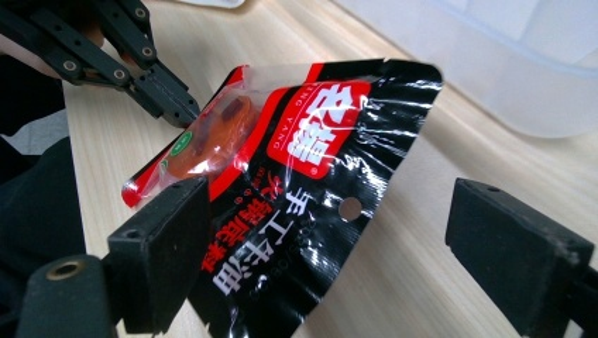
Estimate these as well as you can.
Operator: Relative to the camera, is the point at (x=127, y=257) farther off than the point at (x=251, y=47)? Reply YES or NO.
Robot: NO
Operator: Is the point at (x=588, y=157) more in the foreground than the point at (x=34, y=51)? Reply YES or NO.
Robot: YES
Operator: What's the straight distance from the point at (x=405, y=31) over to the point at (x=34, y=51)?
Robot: About 19.6 centimeters
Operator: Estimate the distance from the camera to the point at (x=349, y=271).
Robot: About 13.6 centimeters
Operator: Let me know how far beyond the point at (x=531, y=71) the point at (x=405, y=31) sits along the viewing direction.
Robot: About 6.2 centimeters
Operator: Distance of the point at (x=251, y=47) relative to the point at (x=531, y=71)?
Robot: About 18.0 centimeters
